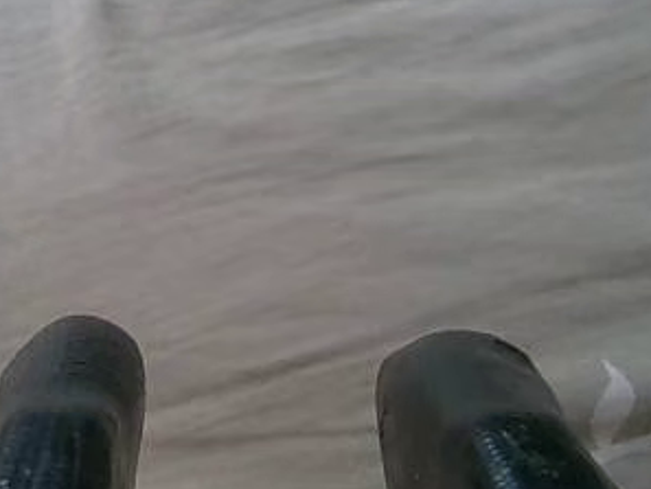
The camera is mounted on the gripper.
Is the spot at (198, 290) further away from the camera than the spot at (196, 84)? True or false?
false
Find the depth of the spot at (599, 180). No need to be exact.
26 cm
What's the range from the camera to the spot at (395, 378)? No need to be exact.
10 cm
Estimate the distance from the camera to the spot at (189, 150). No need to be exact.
27 cm
